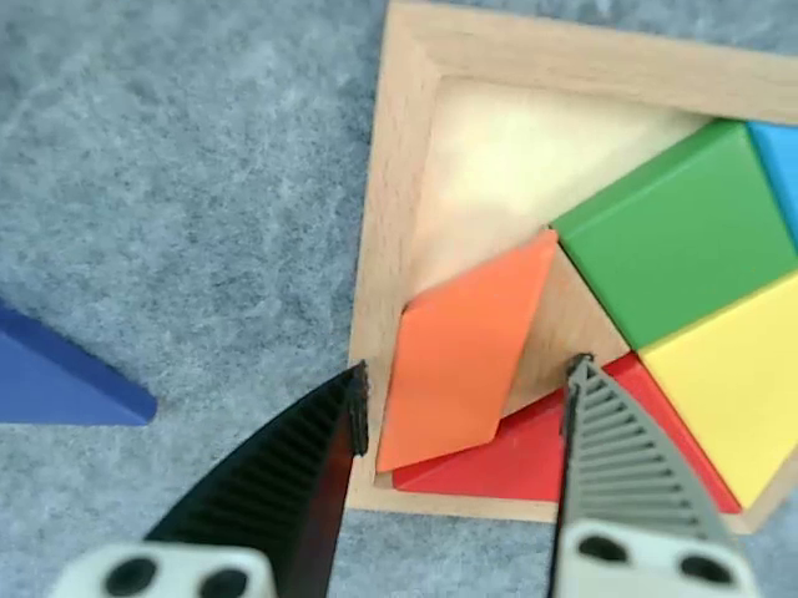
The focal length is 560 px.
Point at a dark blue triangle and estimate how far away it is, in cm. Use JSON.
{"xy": [56, 380], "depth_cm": 12.2}
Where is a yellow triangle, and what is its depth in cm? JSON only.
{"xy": [736, 388], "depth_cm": 12.7}
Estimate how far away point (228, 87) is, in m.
0.10
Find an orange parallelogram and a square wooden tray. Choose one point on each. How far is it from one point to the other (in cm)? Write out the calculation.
Orange parallelogram: pixel (468, 350), depth ≈ 12.1 cm
Square wooden tray: pixel (388, 224), depth ≈ 10.5 cm
Difference in the image plane ≈ 3.0 cm
Depth difference = 12.1 − 10.5 = 1.6 cm
Total distance = √(difference in the image plane² + depth difference²) = √(3.0² + 1.6²) = 3.4 cm
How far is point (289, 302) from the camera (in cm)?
12.3
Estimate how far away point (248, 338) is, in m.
0.13
